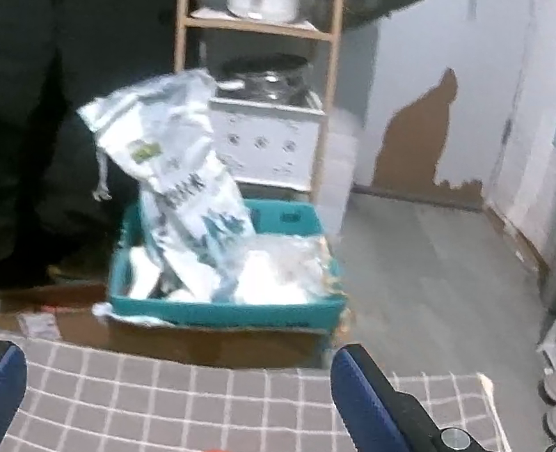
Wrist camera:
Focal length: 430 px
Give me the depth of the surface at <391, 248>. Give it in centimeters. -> 147.6 cm
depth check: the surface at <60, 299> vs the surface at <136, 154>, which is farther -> The surface at <60, 299>
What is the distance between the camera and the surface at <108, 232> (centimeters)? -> 70.5 cm
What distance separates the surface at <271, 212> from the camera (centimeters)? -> 82.4 cm
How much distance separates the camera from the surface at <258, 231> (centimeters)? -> 82.3 cm
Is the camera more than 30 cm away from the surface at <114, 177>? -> Yes
